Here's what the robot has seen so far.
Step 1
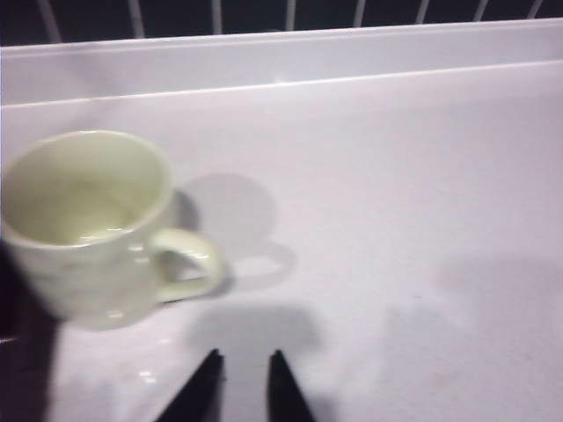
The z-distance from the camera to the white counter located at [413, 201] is 35 cm.
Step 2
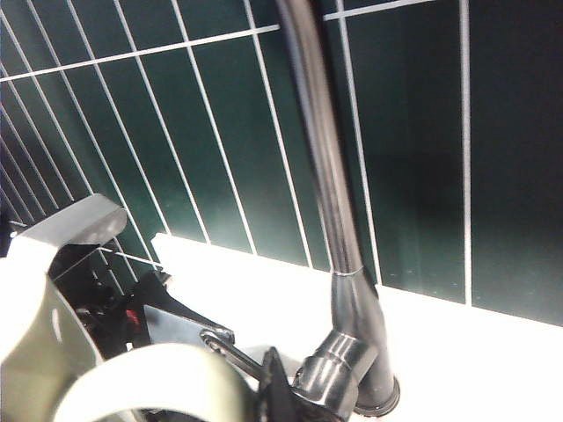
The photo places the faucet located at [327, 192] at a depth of 26 cm.
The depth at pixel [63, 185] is 70 cm.
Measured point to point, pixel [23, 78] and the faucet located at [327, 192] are 56 cm apart.
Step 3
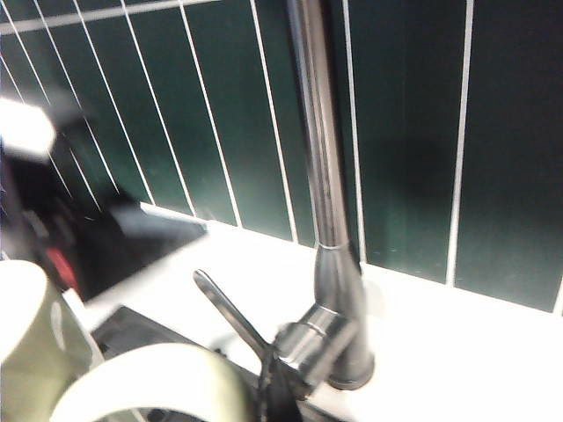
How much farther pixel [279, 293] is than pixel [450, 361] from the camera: 10 cm.
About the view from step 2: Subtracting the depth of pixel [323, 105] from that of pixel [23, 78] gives 36 cm.
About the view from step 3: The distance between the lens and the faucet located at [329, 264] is 29 cm.
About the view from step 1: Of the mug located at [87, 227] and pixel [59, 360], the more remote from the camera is the mug located at [87, 227].
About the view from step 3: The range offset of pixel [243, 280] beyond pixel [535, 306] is 17 cm.
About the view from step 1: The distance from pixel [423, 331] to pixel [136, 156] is 22 cm.
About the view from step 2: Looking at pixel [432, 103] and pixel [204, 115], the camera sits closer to pixel [432, 103].
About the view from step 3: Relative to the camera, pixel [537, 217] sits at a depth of 27 cm.
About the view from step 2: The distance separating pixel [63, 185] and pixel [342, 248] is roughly 61 cm.
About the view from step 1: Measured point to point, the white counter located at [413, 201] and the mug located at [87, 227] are 26 cm apart.
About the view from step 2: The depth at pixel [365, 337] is 30 cm.
